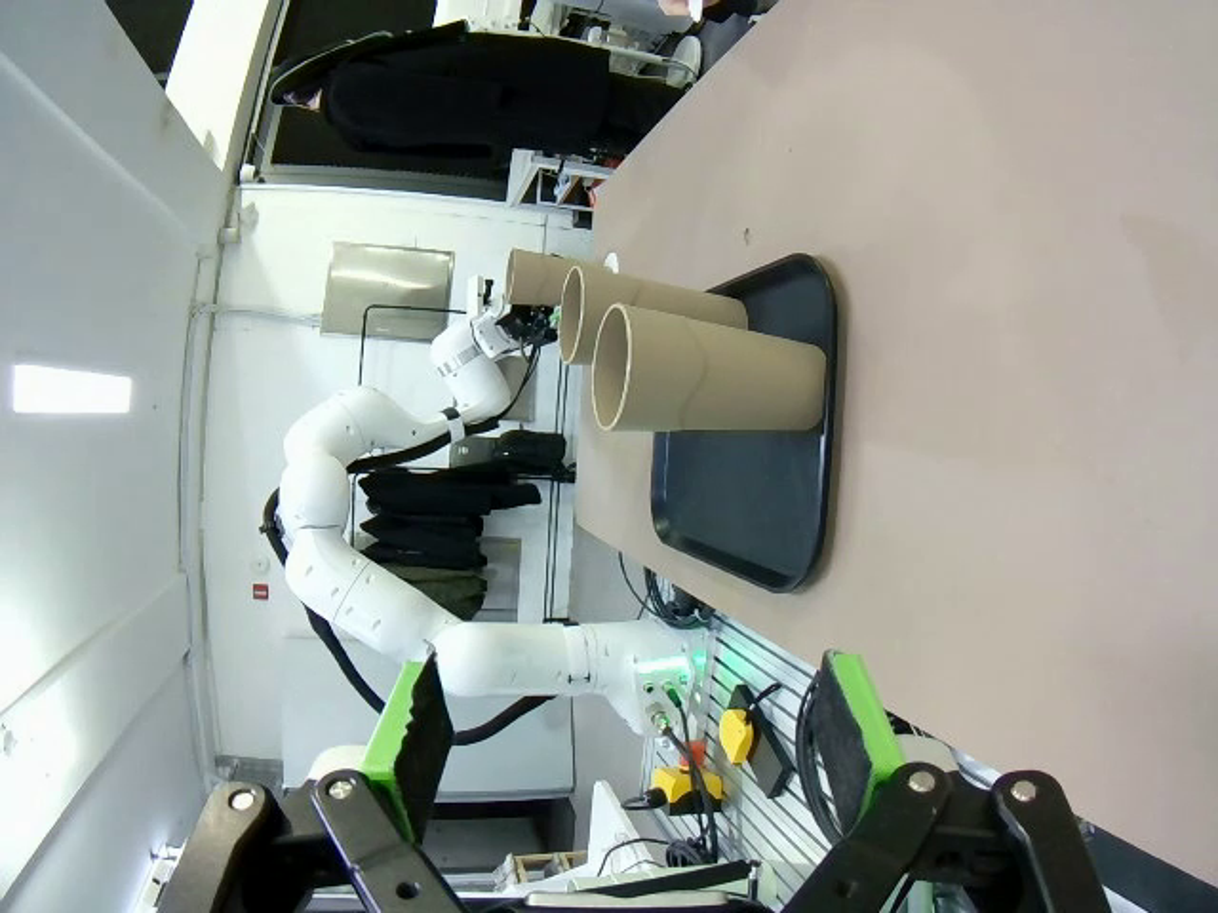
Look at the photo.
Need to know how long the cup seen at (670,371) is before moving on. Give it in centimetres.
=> 17.0cm
